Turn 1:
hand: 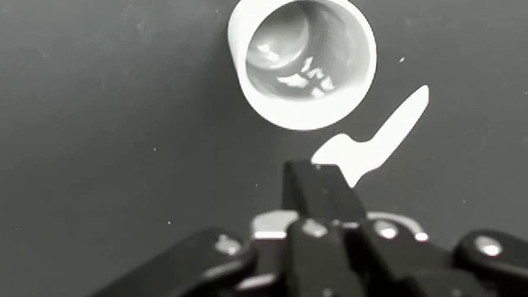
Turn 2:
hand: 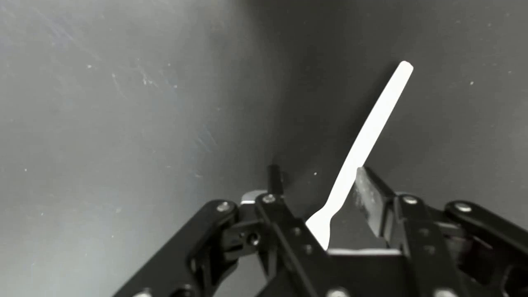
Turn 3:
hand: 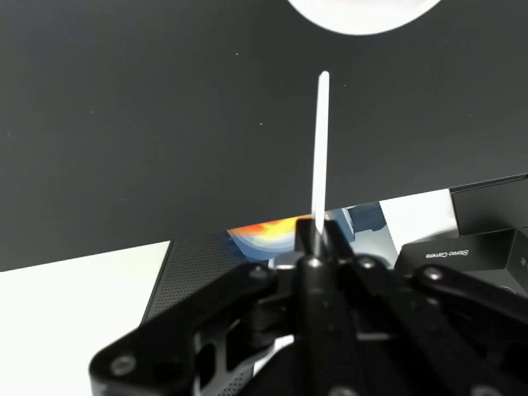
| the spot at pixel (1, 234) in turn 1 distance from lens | 52.2 centimeters |
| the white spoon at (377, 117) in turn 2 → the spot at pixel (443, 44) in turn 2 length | 4.8 centimeters |
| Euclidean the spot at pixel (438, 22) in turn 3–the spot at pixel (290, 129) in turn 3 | 14.5 centimeters |
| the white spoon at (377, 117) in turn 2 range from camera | 16.6 centimeters |
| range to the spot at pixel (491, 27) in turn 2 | 15.4 centimeters |
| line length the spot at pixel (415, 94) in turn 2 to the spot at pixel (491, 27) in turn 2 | 4.8 centimeters |
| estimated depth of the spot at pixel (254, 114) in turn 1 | 52.4 centimeters |
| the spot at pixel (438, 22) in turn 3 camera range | 30.6 centimeters |
